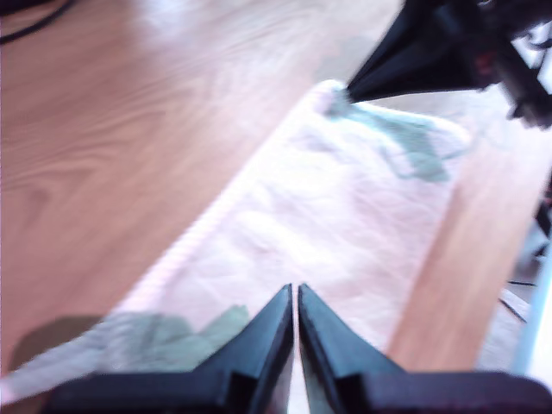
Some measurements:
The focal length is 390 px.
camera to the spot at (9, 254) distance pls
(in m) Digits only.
0.221
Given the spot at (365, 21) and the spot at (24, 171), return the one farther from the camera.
spot at (365, 21)
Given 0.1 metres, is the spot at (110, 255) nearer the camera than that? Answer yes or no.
No.
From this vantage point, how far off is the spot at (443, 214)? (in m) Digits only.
0.306
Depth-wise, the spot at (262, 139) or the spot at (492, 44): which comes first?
spot at (492, 44)
